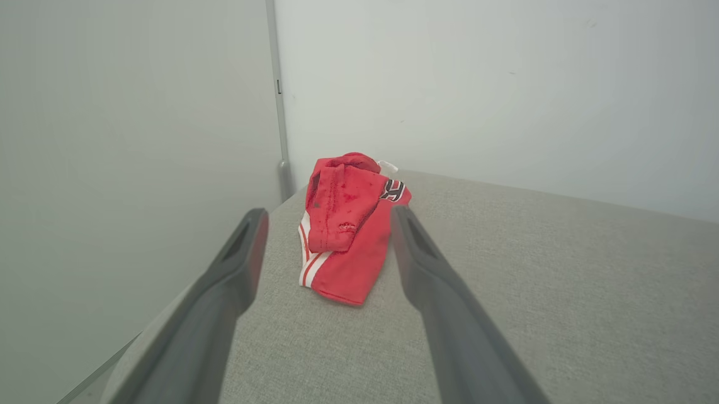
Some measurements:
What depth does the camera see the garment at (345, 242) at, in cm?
It's about 29.9 centimeters away.
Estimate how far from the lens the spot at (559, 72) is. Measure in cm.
Approximately 57.0 centimeters.
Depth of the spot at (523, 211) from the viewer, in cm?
It's about 42.2 centimeters away.
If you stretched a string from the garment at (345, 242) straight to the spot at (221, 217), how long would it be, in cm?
Roughly 49.4 centimeters in a straight line.
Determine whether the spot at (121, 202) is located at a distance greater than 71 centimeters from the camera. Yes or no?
No
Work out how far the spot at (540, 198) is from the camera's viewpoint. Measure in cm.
Somewhere near 45.4 centimeters.
